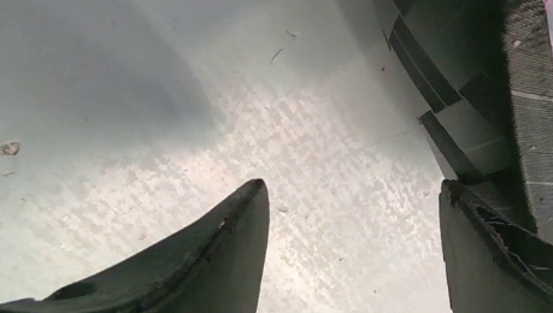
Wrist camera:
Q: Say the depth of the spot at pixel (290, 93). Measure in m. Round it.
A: Roughly 0.17 m from the viewpoint.
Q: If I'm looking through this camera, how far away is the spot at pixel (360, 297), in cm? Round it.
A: 23 cm from the camera.
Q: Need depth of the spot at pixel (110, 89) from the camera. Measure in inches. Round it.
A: The depth is 6 in.
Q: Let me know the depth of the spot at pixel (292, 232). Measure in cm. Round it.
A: The depth is 20 cm.
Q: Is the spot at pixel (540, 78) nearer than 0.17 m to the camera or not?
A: Yep
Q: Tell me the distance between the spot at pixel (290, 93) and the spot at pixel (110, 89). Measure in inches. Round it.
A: 2 in or so.
